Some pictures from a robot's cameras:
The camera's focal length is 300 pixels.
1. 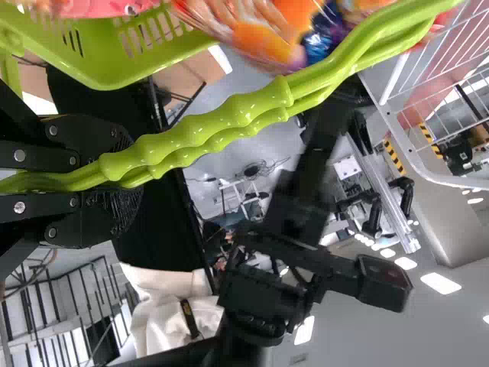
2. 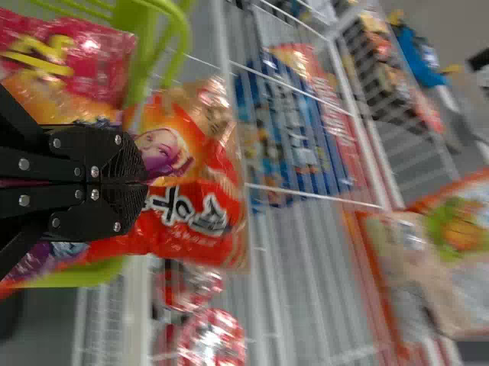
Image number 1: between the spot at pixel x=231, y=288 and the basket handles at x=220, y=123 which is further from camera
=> the spot at pixel x=231, y=288
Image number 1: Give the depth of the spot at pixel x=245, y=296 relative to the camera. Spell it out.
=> two hundred sixty-six millimetres
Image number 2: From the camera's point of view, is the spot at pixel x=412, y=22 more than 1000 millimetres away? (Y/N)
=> Y
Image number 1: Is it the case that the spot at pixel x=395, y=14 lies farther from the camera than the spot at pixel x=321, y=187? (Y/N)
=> N
